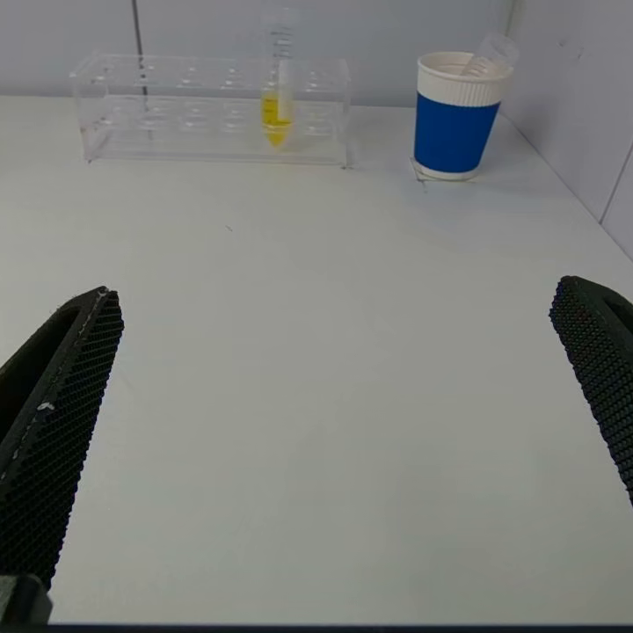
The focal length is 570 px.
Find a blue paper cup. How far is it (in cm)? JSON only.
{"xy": [458, 98], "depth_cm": 45.3}
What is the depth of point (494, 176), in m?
0.518
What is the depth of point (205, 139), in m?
0.526
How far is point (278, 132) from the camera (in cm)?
50.9
